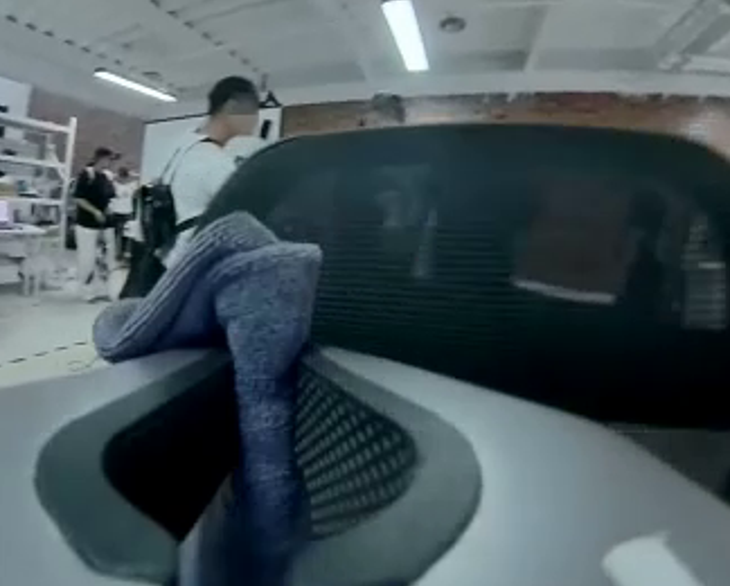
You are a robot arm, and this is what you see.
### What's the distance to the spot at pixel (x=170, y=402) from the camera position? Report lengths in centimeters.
Somewhere near 7.4 cm.

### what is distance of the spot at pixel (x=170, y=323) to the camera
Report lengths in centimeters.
9.3 cm.

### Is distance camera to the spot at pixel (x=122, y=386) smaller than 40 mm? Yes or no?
No

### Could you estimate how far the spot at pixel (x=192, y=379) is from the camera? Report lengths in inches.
About 3.3 in.

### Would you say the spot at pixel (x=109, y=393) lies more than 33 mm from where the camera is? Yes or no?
Yes

